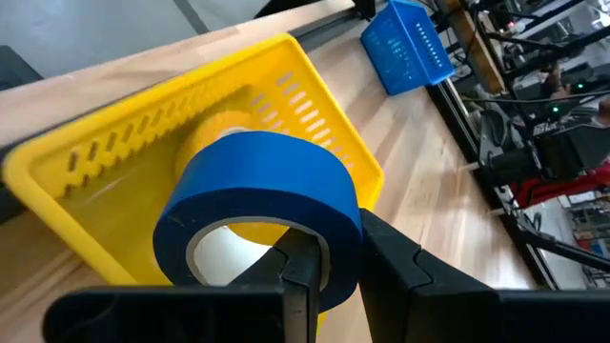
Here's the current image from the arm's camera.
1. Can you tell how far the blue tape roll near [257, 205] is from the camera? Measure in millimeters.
It's 72 mm away.
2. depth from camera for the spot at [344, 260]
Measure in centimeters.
Roughly 8.5 cm.
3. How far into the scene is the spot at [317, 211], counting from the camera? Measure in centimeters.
The depth is 7.3 cm.
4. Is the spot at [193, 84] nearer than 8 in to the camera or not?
Yes
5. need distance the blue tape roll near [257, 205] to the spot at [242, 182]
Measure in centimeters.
The distance is about 0.6 cm.
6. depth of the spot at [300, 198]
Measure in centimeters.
Roughly 7.1 cm from the viewpoint.
